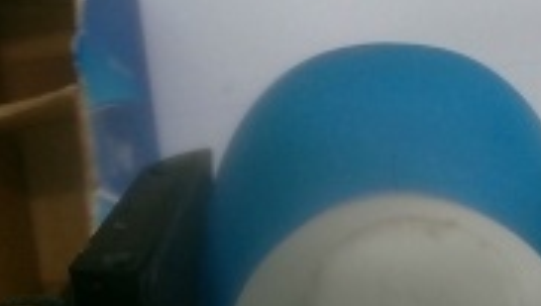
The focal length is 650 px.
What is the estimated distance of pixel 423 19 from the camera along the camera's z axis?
0.453 meters

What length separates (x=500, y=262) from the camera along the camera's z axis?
0.063 metres

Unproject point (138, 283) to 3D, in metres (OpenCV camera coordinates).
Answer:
(-0.014, 0.014, 0.072)

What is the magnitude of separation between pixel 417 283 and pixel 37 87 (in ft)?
1.300

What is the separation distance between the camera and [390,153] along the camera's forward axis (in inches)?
3.13

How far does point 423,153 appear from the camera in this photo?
0.079 meters

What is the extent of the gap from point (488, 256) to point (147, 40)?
0.416 metres

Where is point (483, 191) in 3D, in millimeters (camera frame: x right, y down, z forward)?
(26, 5, 77)

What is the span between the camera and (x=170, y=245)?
8.0cm

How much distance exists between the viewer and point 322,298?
0.063 meters

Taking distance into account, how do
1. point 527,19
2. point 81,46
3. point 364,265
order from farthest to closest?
point 527,19 → point 81,46 → point 364,265

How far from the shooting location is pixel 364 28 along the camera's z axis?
0.454m

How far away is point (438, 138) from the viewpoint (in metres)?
0.081

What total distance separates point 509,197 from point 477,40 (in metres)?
0.399

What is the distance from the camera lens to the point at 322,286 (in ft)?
0.209

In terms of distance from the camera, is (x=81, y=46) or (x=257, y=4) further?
(x=257, y=4)

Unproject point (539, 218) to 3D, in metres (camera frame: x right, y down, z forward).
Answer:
(0.035, 0.008, 0.081)

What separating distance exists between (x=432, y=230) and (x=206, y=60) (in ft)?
1.321

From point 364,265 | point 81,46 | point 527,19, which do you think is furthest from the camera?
point 527,19

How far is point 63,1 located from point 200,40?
0.092 meters

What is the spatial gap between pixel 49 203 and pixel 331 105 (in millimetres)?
366

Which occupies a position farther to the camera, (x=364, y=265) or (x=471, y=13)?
(x=471, y=13)
